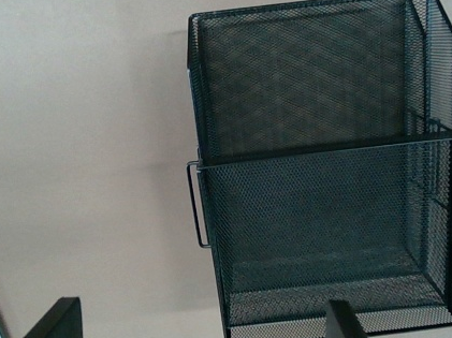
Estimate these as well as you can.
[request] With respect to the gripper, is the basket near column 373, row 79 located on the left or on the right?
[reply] right
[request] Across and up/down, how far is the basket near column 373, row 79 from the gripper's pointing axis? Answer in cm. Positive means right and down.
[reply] (17.9, -11.6)
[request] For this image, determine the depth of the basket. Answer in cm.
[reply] 49.7
